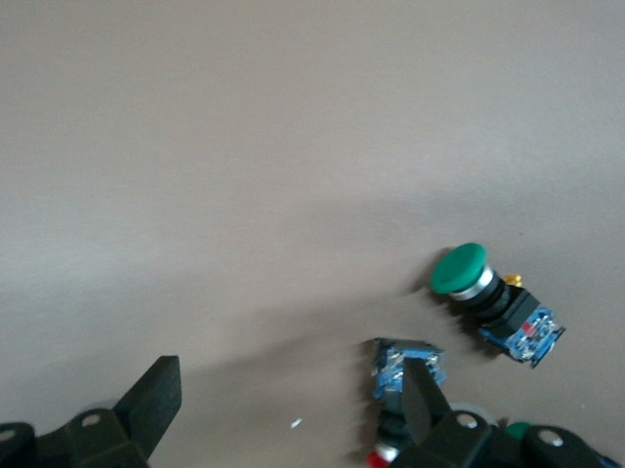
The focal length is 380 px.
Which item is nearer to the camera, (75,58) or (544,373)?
(75,58)

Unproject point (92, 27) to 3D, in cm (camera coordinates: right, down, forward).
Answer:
(-13.4, -12.6, 22.5)

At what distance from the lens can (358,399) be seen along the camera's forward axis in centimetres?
24.2

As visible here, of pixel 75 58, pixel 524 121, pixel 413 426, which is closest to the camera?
pixel 413 426

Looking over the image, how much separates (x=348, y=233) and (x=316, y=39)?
12.6 cm

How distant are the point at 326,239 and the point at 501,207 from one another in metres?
0.12

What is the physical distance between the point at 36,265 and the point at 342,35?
9.22 inches

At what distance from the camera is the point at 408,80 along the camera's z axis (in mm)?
247

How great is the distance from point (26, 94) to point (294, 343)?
0.22m

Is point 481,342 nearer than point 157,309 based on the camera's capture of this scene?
No

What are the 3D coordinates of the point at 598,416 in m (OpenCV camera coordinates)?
(0.196, 0.124, 0.260)

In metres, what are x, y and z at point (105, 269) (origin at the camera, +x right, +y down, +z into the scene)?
(-0.125, 0.019, 0.225)

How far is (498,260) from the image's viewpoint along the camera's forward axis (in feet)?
0.83

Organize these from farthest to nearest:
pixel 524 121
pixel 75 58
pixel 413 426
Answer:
pixel 524 121 > pixel 75 58 > pixel 413 426

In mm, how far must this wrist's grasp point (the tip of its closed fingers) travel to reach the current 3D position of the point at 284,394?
81

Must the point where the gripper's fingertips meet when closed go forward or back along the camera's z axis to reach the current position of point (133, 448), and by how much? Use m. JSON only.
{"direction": "back", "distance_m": 0.078}

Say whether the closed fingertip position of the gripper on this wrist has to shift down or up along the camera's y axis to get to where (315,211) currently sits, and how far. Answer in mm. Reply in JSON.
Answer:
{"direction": "up", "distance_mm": 79}

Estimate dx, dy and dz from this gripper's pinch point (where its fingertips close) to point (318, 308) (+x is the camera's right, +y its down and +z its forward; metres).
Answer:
(0.012, -0.018, 0.075)

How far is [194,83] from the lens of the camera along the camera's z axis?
0.23 meters

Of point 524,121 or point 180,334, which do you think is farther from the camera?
point 524,121

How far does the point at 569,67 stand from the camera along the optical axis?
26.0cm

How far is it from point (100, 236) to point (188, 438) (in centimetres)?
13.4

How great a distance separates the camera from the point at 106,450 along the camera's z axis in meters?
0.09

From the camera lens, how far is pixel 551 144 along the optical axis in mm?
258

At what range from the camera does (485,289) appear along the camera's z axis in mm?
219

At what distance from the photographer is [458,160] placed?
250 mm

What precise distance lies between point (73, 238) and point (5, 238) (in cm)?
3.8
